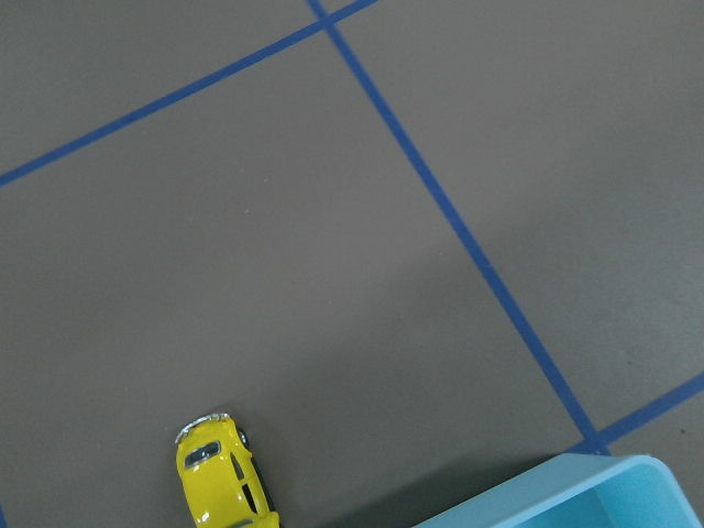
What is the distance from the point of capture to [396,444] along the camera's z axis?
1.139 ft

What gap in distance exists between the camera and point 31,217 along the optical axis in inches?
15.98

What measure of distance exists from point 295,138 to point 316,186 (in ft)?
0.151

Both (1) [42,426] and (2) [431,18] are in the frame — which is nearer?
(1) [42,426]

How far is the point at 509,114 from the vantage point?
1.329 ft

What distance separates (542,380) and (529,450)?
48 millimetres

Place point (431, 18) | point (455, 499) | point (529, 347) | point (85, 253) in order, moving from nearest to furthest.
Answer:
1. point (455, 499)
2. point (529, 347)
3. point (85, 253)
4. point (431, 18)

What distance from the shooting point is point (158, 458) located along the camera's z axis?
35.6 cm

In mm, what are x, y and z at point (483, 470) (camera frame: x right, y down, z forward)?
(88, 140, 341)

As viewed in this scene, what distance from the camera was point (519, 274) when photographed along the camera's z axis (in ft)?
1.226

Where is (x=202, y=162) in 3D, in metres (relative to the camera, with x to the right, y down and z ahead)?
(-0.120, -0.081, 0.410)

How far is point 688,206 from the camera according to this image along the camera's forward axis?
0.380 m

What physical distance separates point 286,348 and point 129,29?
1.050ft

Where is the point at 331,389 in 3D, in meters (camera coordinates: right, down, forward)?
(-0.015, 0.091, 0.360)

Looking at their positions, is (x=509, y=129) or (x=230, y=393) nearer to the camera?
(x=230, y=393)

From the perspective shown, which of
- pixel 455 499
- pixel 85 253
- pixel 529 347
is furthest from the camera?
pixel 85 253

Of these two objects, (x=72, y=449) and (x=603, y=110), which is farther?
(x=603, y=110)

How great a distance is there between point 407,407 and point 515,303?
0.108m

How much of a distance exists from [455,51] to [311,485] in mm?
356

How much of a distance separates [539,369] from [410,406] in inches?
3.72

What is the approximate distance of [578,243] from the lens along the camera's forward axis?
1.237ft

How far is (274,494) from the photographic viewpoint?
34.4cm

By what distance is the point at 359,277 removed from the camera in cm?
37.9
